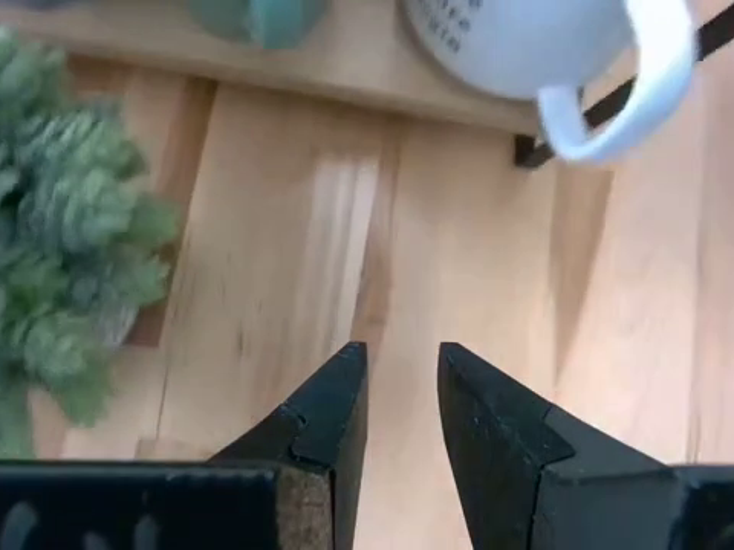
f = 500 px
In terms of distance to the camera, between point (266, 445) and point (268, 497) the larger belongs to point (266, 445).
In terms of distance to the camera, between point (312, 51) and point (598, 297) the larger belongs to point (598, 297).
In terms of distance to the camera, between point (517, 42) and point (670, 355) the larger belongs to point (670, 355).
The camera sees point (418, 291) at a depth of 9.6 inches.
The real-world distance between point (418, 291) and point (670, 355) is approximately 5.3 inches.
